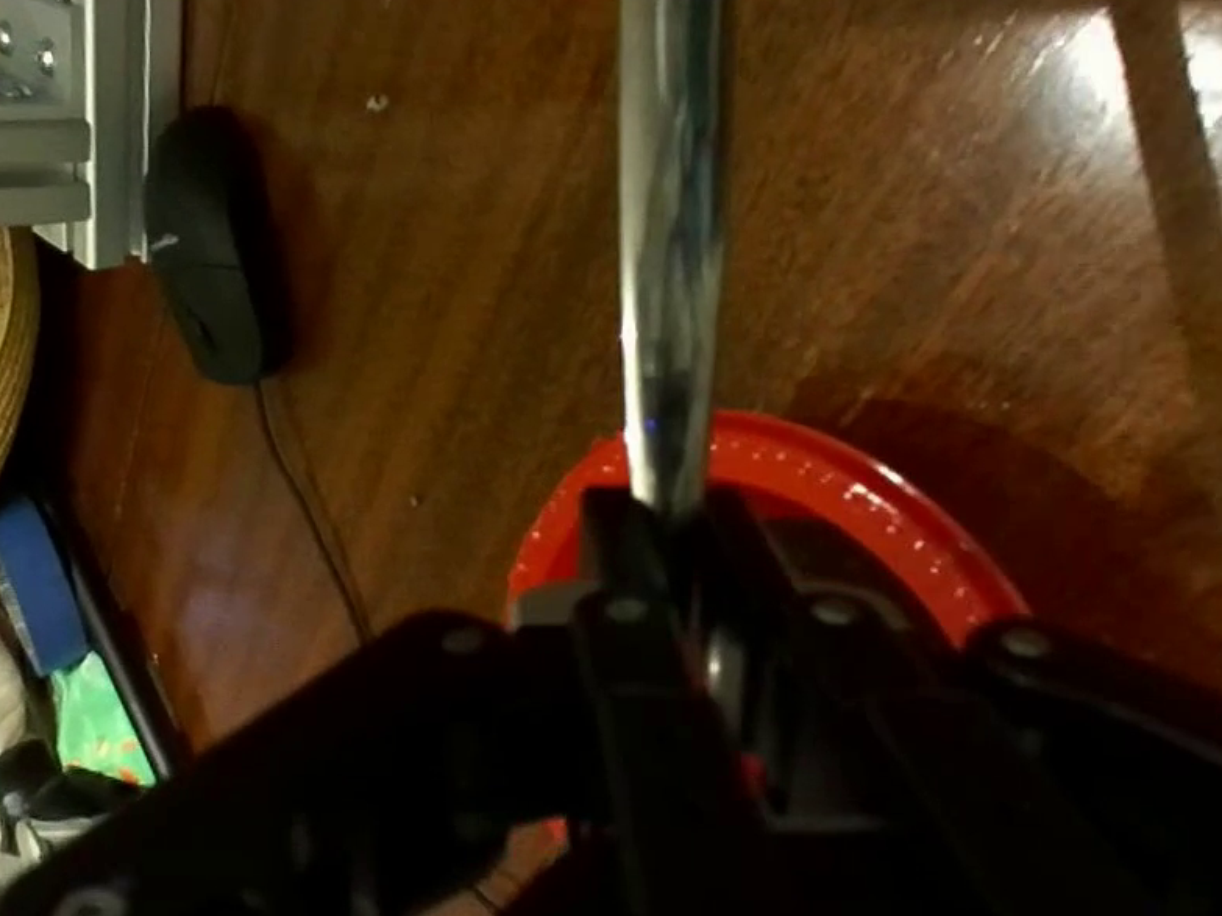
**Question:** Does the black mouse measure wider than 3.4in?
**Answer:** no

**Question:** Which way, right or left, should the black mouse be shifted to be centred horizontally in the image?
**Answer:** right

